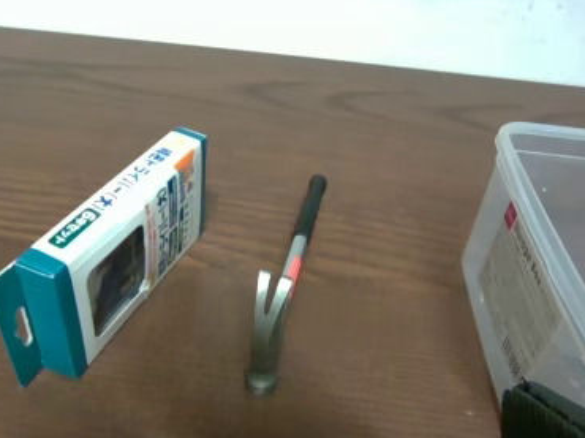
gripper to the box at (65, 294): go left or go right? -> left
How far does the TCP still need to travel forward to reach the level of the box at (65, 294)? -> 11.8 cm
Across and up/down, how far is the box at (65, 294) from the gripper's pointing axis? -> 7.9 cm left and 5.2 cm down
